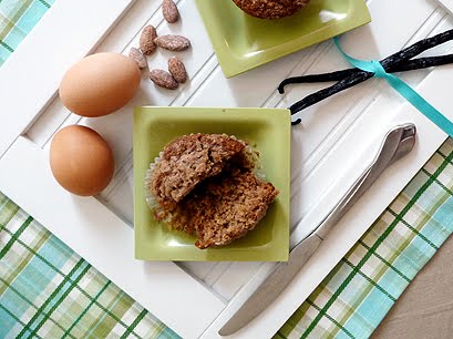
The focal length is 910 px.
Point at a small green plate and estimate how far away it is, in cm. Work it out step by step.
Pixel: (214, 122)
Edge pixels: (157, 108), (277, 260)
Apparent size = √((277 - 157)² + (260 - 108)²) = 194 px
Real size ≈ 13.9 cm
Depth = focal length · real size / apparent size = 910 · 13.9 / 194 = 65.2 cm
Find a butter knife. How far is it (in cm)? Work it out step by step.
Pixel: (311, 242)
Edge pixels: (227, 335), (413, 126)
Apparent size = √((413 - 227)² + (335 - 126)²) = 280 px
Real size ≈ 20.3 cm
Depth = focal length · real size / apparent size = 910 · 20.3 / 280 = 66.0 cm
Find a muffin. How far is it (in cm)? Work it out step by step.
Pixel: (212, 188)
Edge pixels: (146, 174), (271, 202)
Apparent size = √((271 - 146)² + (202 - 174)²) = 128 px
Real size ≈ 8.9 cm
Depth = focal length · real size / apparent size = 910 · 8.9 / 128 = 63.3 cm
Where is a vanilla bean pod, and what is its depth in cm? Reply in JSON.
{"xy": [394, 68], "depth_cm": 65.8}
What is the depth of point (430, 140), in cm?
66.5
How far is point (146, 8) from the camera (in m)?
0.657
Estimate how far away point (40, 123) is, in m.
0.659
